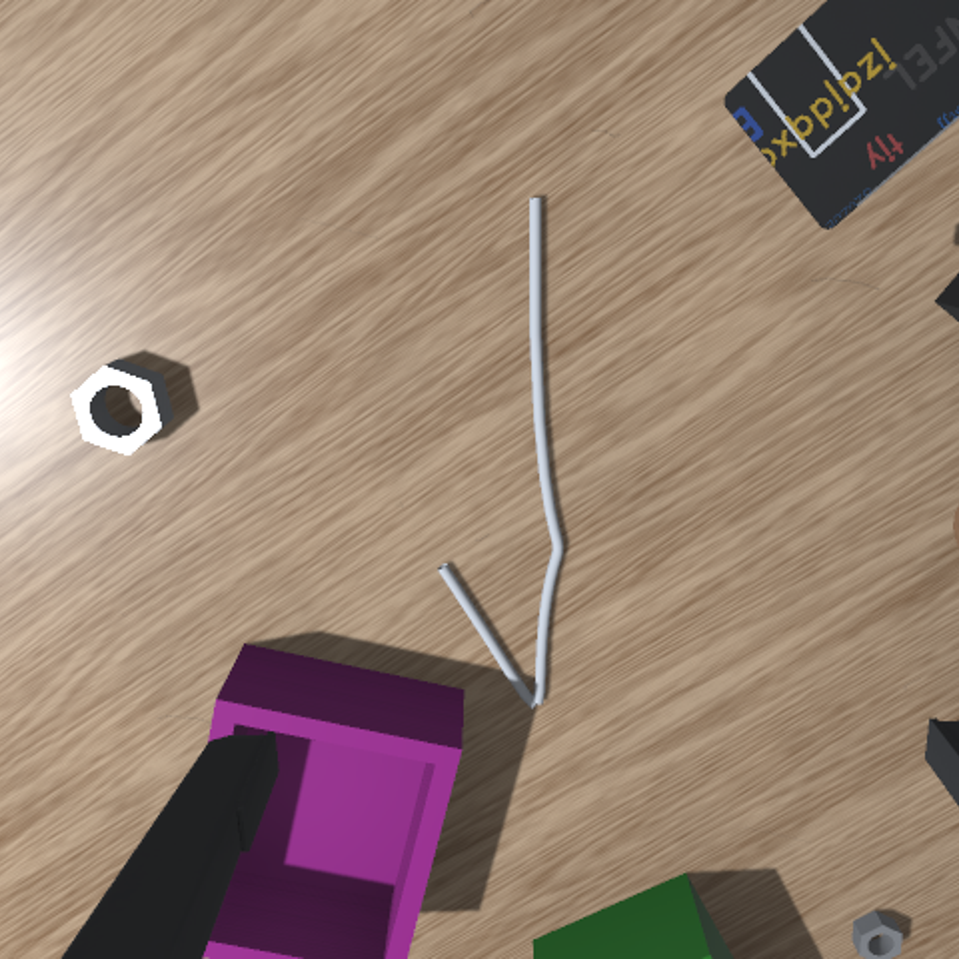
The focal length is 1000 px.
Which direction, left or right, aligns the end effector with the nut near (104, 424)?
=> left
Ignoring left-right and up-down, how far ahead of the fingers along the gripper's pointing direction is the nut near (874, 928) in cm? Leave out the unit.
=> 21.0
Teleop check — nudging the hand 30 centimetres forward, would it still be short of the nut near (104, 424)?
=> no
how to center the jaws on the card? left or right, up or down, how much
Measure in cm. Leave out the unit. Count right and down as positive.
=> +10.1, -9.0
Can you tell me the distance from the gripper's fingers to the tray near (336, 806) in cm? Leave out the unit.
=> 27.5
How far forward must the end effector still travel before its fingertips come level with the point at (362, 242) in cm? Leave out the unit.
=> 21.7
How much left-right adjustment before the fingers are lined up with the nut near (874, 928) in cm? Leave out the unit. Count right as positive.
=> +13.1
